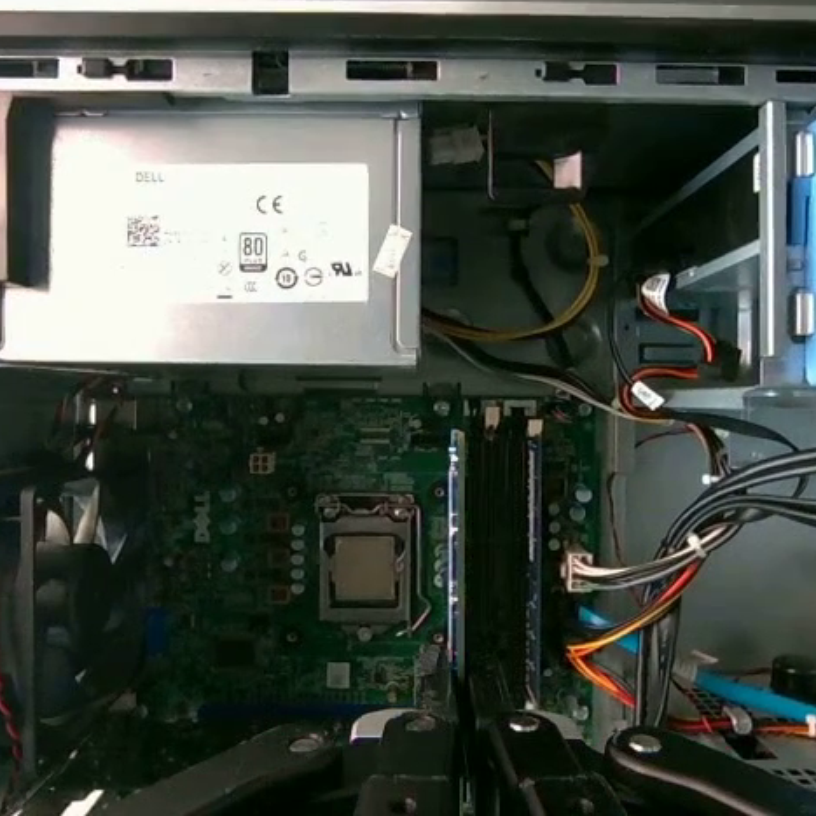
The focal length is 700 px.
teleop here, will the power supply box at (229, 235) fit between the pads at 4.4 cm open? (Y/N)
N
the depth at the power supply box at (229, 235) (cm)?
21.3 cm.
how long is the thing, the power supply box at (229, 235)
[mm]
It comes to about 114 mm.
